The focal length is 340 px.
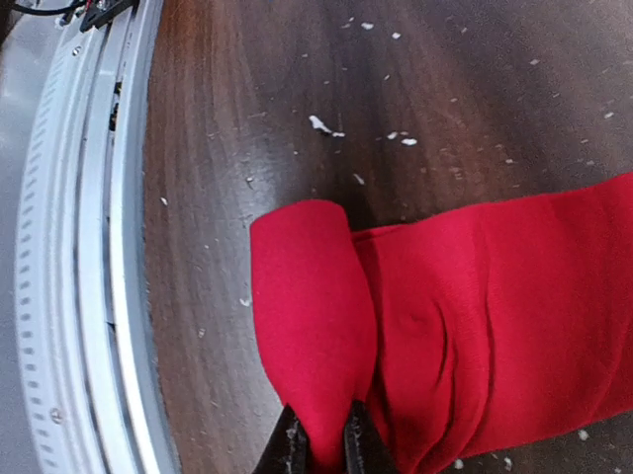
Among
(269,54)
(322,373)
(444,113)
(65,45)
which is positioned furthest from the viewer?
(65,45)

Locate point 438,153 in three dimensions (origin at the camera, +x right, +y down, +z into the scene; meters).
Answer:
(0.043, -0.030, 0.115)

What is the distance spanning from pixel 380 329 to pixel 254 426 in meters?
0.063

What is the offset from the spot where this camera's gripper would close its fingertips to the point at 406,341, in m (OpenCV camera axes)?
(0.025, -0.022, 0.006)

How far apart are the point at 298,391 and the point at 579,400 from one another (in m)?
0.093

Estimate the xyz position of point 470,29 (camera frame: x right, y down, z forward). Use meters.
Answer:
(0.067, -0.093, 0.122)

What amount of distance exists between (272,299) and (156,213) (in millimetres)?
87

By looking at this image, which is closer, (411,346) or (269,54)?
(411,346)

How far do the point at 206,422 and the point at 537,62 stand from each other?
20.6cm

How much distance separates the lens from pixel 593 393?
0.257ft

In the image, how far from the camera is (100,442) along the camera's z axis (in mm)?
129

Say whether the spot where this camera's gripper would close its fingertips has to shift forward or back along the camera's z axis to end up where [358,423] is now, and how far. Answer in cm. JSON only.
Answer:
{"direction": "back", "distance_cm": 1.7}

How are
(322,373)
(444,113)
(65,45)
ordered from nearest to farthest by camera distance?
(322,373), (444,113), (65,45)

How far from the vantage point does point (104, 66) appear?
0.190 meters

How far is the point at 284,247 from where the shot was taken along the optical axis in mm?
95

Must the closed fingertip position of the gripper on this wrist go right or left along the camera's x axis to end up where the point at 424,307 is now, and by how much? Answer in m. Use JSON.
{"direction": "right", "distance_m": 0.031}

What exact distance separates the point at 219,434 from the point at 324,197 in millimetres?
104

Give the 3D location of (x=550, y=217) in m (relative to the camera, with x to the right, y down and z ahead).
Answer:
(0.077, -0.006, 0.094)

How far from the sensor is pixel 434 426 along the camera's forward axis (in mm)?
90

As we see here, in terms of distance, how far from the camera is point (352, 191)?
12.1cm

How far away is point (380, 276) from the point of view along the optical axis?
0.105m

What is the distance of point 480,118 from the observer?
4.47 inches

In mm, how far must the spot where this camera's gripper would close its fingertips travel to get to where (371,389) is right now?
16

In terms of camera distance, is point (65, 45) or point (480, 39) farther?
point (65, 45)

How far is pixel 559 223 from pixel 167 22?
24.7 centimetres

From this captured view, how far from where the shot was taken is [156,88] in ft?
0.541
